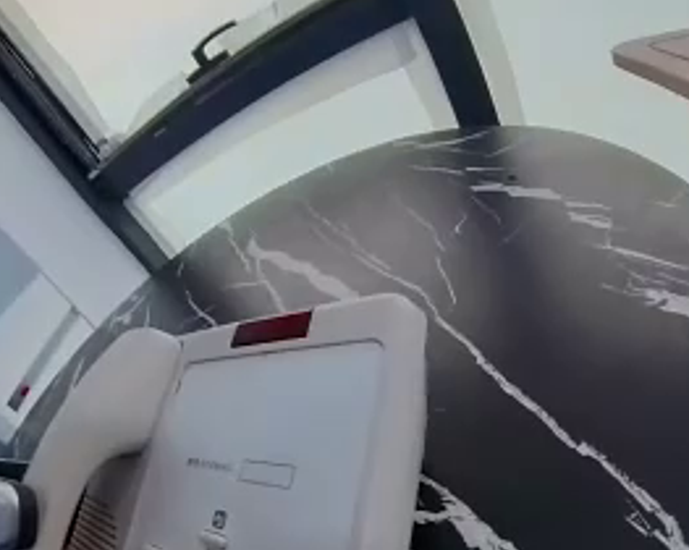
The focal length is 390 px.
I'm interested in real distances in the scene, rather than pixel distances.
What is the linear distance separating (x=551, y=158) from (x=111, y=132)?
1068 mm

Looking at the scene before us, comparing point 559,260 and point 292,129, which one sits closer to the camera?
point 559,260

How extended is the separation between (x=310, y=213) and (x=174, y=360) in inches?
12.19

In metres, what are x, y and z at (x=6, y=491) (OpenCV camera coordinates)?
(-0.122, 0.070, 0.098)

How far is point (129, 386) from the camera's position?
14.7cm

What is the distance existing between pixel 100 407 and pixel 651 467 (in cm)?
20.6

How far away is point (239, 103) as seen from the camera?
850 millimetres

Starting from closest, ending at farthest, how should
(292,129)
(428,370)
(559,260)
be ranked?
1. (428,370)
2. (559,260)
3. (292,129)

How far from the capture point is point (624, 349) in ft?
0.474

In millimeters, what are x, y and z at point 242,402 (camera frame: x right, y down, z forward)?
(-35, 42, 126)

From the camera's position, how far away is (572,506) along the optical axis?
10.5 centimetres

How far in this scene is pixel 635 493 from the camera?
0.099 meters

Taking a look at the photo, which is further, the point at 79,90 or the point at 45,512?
the point at 79,90

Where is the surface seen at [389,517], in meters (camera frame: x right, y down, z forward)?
(0.013, 0.065, 0.093)

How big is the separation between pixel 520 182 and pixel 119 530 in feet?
1.065

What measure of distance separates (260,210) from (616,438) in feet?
1.732

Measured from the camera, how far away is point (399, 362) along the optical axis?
112 millimetres

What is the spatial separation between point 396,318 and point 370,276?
159 mm

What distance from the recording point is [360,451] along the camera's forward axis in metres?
0.097

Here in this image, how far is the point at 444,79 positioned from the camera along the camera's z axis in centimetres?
72.2

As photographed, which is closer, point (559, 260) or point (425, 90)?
point (559, 260)

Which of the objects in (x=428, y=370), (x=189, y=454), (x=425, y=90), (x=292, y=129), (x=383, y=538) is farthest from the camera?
(x=292, y=129)

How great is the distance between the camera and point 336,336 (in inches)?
4.87
